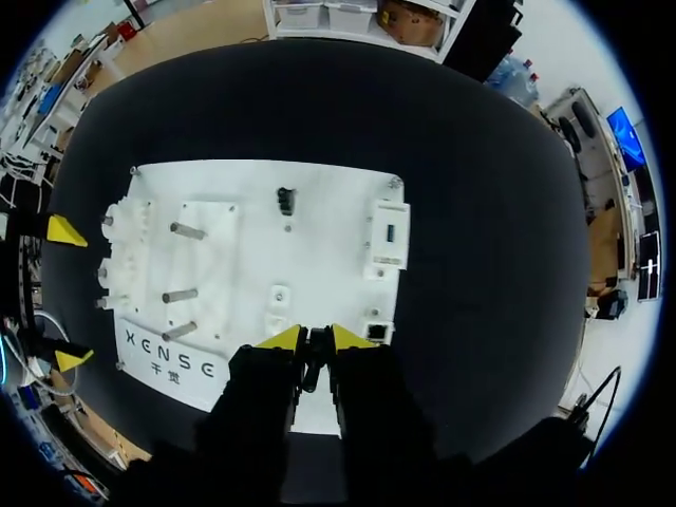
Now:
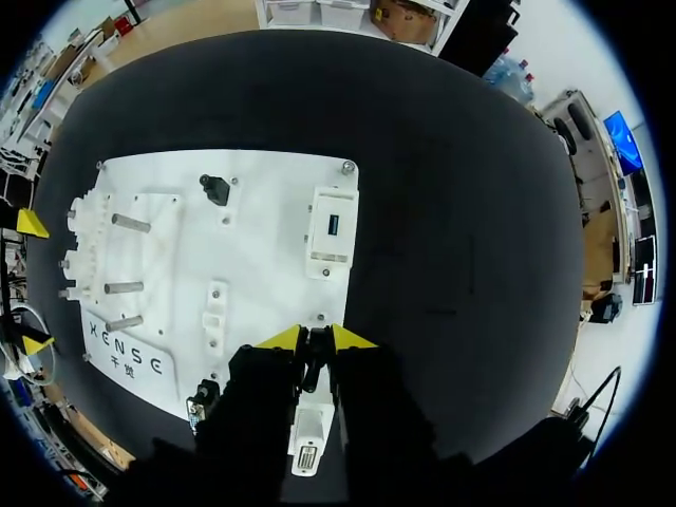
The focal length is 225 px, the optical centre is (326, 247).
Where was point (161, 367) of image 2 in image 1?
[213, 370]
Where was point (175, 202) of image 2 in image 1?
[233, 210]
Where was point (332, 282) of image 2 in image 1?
[385, 282]
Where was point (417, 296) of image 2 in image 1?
[452, 293]
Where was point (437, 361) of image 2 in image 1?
[468, 350]
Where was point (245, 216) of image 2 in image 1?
[306, 224]
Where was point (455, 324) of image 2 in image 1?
[482, 317]
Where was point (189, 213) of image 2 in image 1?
[248, 222]
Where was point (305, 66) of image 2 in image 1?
[343, 81]
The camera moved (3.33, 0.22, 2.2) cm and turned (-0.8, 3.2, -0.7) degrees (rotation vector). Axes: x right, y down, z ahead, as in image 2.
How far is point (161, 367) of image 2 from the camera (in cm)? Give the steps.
In image 1: (213, 370)
Lens distortion: too large to triangulate
Depth by eye: about 13.7 cm
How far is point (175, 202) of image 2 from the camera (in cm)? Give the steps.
In image 1: (233, 210)
Lens distortion: too large to triangulate
Depth by eye: about 14.9 cm
